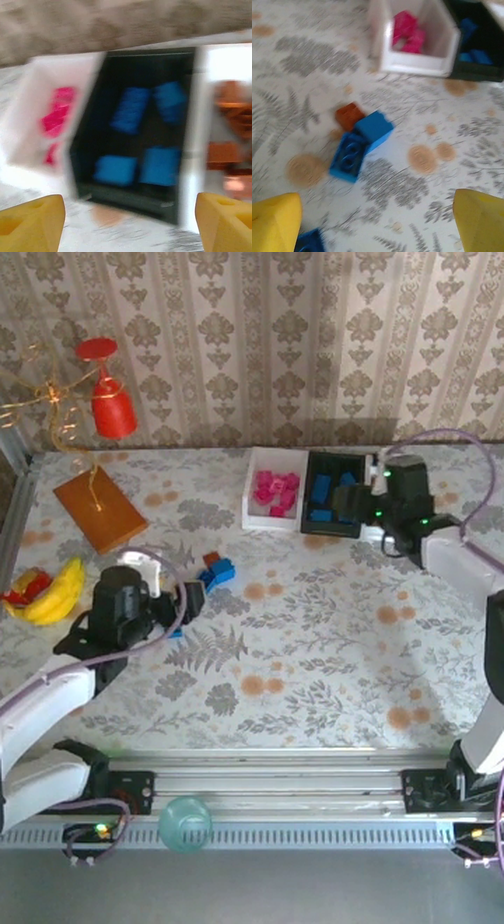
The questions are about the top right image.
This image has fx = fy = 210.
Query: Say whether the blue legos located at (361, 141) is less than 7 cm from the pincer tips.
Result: no
